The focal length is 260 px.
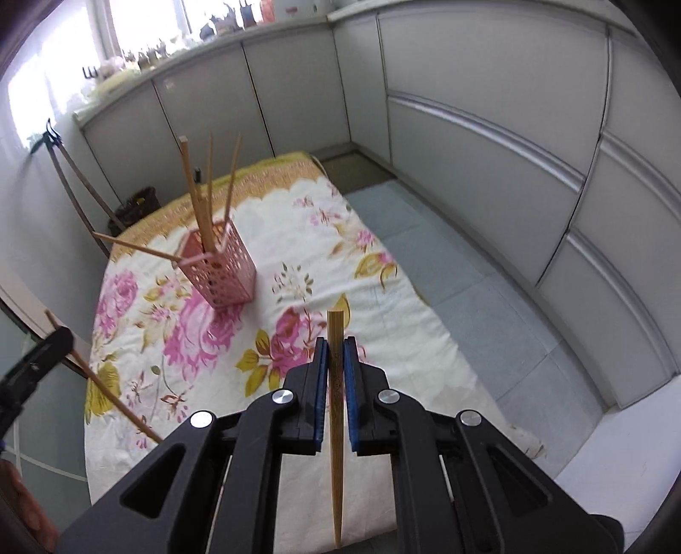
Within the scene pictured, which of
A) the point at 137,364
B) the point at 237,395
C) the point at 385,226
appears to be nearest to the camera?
the point at 237,395

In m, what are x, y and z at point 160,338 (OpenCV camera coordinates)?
(-0.276, 0.089, 0.339)

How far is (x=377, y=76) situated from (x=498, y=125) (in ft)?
1.782

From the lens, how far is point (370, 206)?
972mm

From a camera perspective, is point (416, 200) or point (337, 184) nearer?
point (416, 200)

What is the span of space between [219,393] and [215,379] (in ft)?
0.071

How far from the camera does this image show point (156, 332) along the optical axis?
348mm

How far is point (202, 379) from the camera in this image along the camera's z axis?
11.34 inches

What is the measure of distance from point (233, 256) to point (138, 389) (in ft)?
0.823

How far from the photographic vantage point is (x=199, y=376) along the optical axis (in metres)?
0.291

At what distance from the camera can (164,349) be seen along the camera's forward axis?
0.325 metres

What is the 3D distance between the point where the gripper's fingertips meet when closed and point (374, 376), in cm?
3.8

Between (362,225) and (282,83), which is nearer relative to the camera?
(362,225)

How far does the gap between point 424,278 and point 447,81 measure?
56.4 cm

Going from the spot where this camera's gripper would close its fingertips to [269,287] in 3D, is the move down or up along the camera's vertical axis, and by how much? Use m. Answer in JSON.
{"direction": "up", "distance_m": 0.028}

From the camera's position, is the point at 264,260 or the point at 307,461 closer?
the point at 307,461

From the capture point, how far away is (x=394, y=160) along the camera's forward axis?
957mm

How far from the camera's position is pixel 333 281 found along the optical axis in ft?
1.158

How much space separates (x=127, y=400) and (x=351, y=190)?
1.050m

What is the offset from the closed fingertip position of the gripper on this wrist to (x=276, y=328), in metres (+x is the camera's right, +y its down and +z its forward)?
(-0.076, 0.022, 0.193)

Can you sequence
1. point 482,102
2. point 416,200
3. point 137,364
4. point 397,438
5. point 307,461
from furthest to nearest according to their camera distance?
point 416,200
point 482,102
point 137,364
point 307,461
point 397,438

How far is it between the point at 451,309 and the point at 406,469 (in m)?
0.663

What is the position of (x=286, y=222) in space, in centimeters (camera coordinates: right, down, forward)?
(-9.0, -10.8, 46.1)

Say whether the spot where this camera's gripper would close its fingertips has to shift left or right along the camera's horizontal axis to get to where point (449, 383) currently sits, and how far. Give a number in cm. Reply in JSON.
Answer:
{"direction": "right", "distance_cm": 11.6}

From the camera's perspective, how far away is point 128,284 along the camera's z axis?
429 mm

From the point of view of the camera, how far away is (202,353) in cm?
31.3

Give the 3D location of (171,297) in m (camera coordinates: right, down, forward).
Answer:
(-0.286, 0.027, 0.392)
